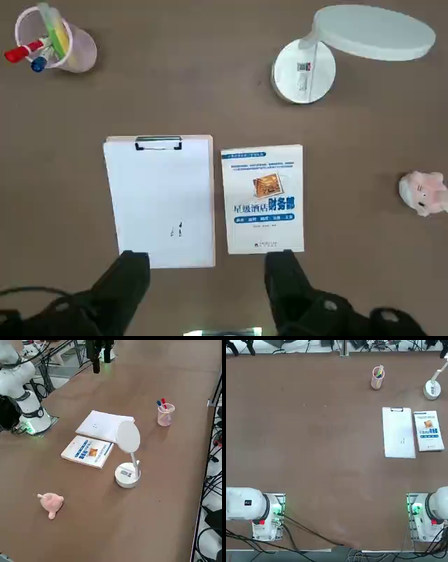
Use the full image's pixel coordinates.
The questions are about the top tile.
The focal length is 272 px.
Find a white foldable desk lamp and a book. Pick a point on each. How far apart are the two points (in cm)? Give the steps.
White foldable desk lamp: at (304, 70), depth ≈ 51.2 cm
Book: at (262, 199), depth ≈ 58.5 cm
Gap across the image ≈ 26.0 cm
Depth gap = 58.5 − 51.2 = 7.3 cm
Straight-line distance = √(gap across the image² + depth gap²) = √(26.0² + 7.3²) = 27.0 cm
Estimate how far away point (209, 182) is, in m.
0.58
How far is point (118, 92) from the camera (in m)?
0.54
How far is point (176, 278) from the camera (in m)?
0.64
